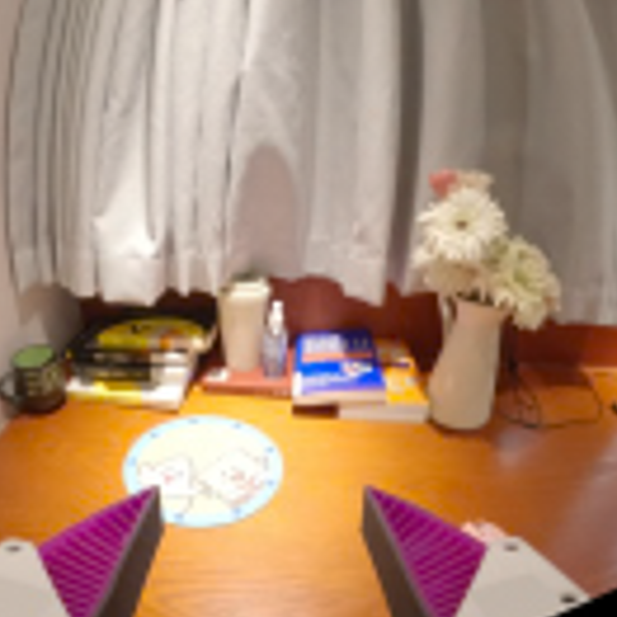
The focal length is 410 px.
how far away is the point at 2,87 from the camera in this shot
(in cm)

44 centimeters

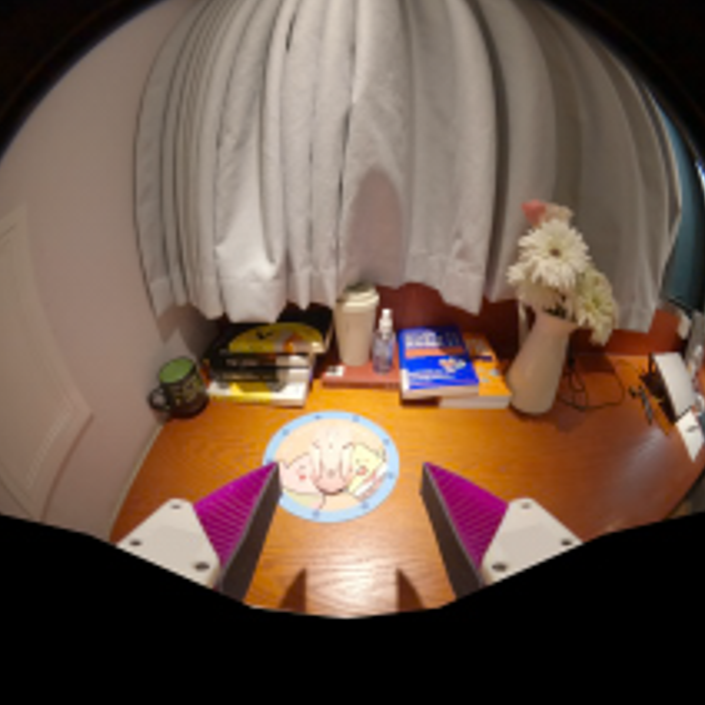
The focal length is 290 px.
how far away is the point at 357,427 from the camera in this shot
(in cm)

50 centimeters

